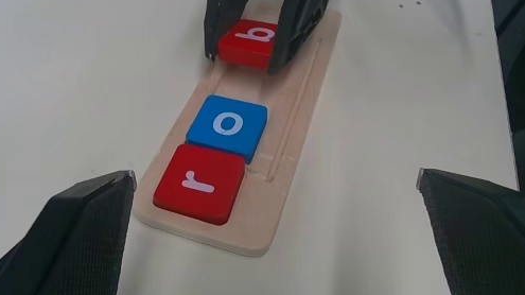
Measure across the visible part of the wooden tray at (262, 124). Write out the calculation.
Physical span ≈ 6.1 cm
Edge pixels: (188, 101), (305, 138)
Span in the image = √((305 − 188)² + (138 − 101)²) = 123 px
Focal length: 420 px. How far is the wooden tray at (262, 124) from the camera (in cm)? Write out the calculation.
Distance from the camera = focal length × physical span / span in the image = 420 × 6.1 / 123 = 20.8 cm
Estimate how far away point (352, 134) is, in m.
0.201
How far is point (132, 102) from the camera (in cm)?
21.5
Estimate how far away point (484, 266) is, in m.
0.078
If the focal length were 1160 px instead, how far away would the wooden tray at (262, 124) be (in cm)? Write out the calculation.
Distance from the camera = focal length × physical span / span in the image = 1160 × 6.1 / 123 = 57.5 cm
